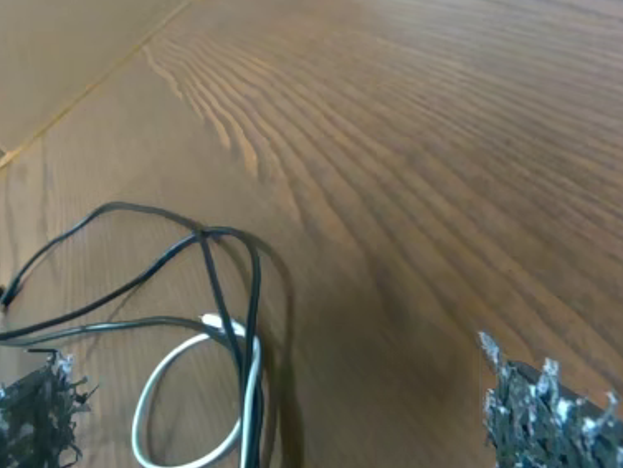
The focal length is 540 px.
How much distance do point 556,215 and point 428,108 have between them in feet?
0.384

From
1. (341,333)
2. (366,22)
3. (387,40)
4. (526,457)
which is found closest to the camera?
(526,457)

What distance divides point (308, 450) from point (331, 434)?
1.2 centimetres

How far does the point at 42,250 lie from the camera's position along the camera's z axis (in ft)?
1.610

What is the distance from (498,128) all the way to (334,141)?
107mm

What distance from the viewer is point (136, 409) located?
0.950ft

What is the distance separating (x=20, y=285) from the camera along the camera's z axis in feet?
1.555

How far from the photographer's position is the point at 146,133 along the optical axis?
21.28 inches

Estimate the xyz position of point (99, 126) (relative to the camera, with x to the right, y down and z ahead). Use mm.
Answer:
(-262, -133, 639)

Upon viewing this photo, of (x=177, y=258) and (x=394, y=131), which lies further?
(x=177, y=258)

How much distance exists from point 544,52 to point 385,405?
0.211m

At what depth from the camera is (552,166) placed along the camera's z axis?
0.250 meters

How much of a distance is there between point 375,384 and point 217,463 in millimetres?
82

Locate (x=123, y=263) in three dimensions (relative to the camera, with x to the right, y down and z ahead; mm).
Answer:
(-143, 23, 398)

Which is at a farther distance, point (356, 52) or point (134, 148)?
point (134, 148)

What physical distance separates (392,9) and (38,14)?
0.536 meters

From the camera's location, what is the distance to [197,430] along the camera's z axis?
25.9cm

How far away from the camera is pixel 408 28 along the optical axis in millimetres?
394

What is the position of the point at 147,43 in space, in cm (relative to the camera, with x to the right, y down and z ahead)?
(-24.0, -27.9, 76.0)

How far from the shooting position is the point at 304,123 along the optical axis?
386mm

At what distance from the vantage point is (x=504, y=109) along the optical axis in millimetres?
289

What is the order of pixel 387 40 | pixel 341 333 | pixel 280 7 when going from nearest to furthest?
pixel 341 333, pixel 387 40, pixel 280 7

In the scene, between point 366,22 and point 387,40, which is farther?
point 366,22
